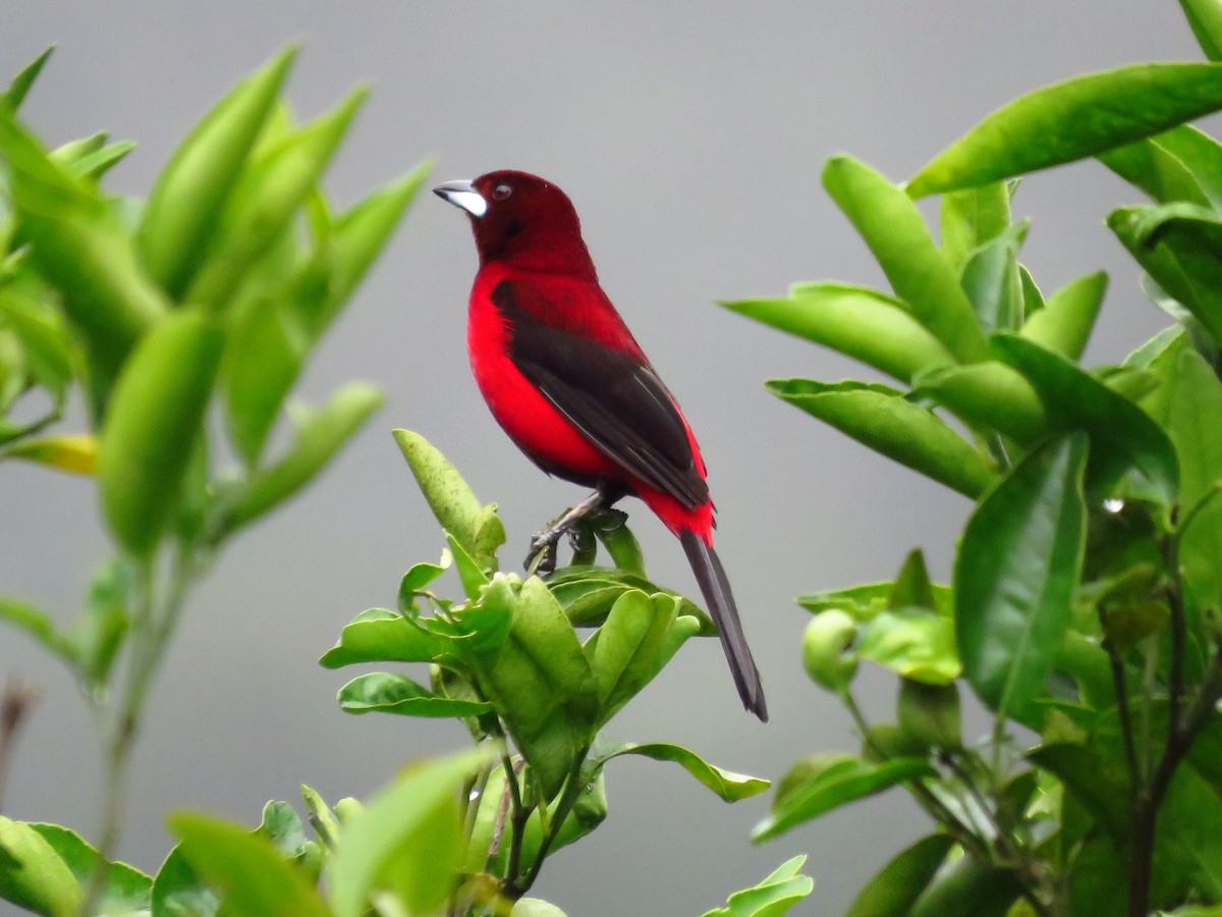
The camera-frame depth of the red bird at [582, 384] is 56 cm.
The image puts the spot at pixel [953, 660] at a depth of 28 cm.
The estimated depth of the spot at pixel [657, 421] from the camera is 55 cm.
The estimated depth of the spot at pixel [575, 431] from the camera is 56 cm.
